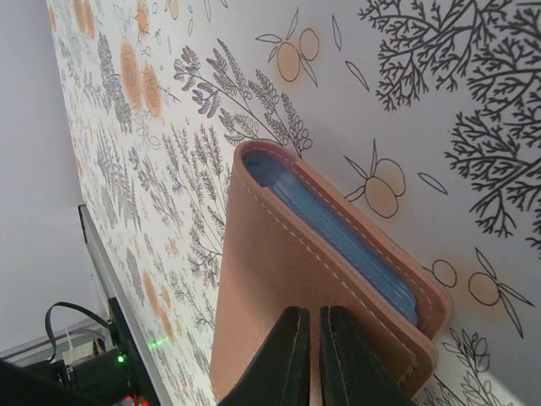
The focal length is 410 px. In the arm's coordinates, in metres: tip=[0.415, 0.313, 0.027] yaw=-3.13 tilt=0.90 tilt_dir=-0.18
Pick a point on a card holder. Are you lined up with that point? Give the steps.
Card holder: pixel (312, 259)
Spot straight below the gripper: (376, 299)
Gap right in the picture ≈ -0.006 m
Gap up in the picture ≈ 0.015 m
Picture right, in the arm's axes = (cos(yaw), sin(yaw)) = (cos(-3.13), sin(-3.13)) = (-1.000, -0.012)
Picture up, in the arm's axes = (-sin(yaw), cos(yaw)) = (0.012, -1.000)
Move = gap right · picture right + gap up · picture up = -0.006 · (-1.000, -0.012) + 0.015 · (0.012, -1.000) = (0.006, -0.015) m
Goal = tip + move = (0.415, 0.313) + (0.006, -0.015) = (0.421, 0.298) m
Length of the move = √(0.006² + (-0.015)²) = 0.016 m
Lined up (within 0.02 m)? 0.016 < 0.02, so yes
